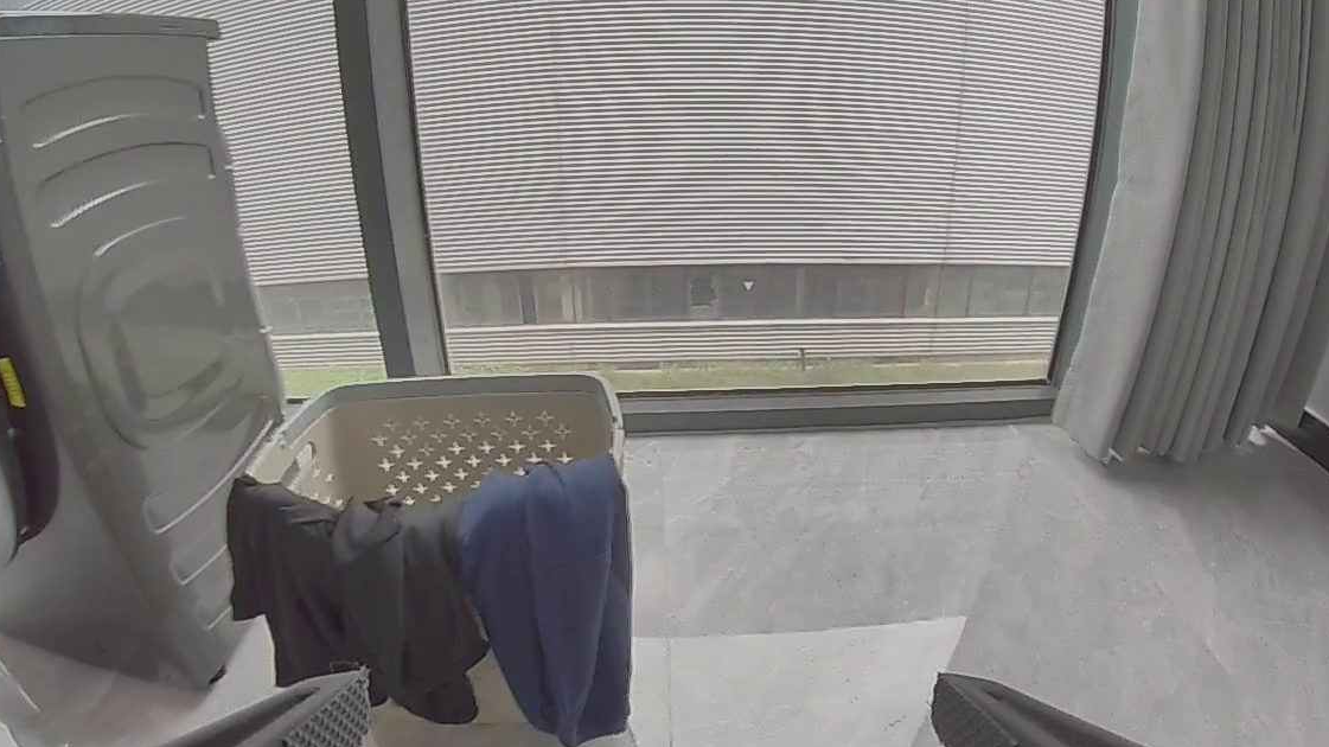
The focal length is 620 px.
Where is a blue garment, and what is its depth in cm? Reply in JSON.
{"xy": [542, 538], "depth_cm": 49.5}
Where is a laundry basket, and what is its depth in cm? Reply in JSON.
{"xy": [408, 438], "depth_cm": 76.2}
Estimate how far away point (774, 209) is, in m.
1.19
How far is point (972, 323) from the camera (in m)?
1.29
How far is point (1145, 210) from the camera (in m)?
0.89
